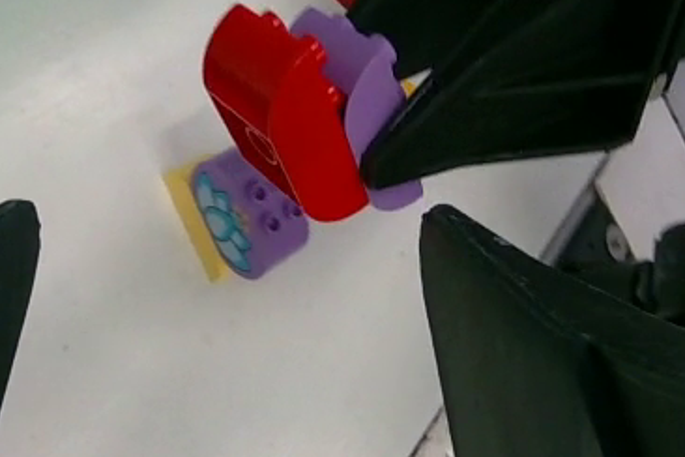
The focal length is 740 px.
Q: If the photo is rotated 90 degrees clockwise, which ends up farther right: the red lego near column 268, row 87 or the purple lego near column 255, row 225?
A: the red lego
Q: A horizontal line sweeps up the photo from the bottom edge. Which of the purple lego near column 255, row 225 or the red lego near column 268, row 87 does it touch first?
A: the purple lego
